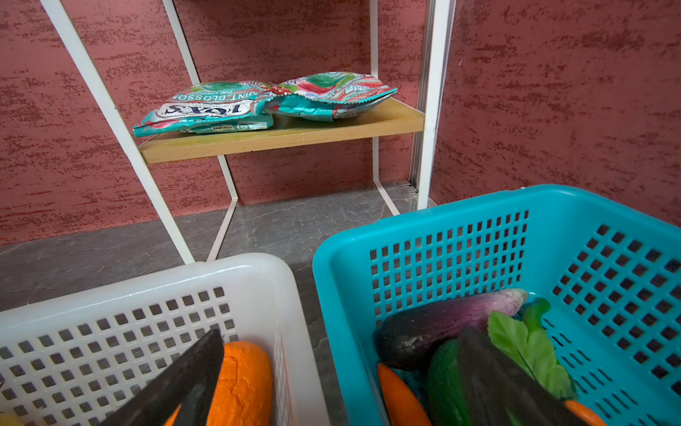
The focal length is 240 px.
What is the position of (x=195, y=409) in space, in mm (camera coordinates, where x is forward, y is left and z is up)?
(81, 48, -64)

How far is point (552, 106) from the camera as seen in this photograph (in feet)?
0.849

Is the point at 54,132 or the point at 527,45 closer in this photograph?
the point at 527,45

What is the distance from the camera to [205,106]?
247mm

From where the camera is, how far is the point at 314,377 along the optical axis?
4.15 inches

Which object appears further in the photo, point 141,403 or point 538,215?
point 538,215

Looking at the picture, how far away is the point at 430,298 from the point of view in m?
0.233

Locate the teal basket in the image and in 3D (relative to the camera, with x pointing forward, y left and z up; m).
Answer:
(442, 221), at (0.210, -0.093, -0.012)

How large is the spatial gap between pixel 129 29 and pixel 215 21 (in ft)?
0.374

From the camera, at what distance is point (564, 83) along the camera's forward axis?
0.801 feet

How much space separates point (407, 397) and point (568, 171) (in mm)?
265

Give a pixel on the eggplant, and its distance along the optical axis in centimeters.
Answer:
(442, 324), 19.6 centimeters

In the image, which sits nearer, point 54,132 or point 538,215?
point 538,215

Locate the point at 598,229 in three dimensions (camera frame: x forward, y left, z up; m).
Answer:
(0.209, -0.230, -0.019)

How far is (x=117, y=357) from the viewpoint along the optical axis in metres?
0.170

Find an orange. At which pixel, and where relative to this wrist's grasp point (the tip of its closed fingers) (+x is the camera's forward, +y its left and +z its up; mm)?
[243,380], offset (56, 57, -51)

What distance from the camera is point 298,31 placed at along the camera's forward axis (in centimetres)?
36.5

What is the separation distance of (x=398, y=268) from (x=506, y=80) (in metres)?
0.279

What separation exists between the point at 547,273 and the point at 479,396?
0.229m

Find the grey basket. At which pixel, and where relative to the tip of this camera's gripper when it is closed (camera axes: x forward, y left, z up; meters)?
(147, 284), offset (0.072, 0.130, 0.000)

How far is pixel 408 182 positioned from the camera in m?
0.524
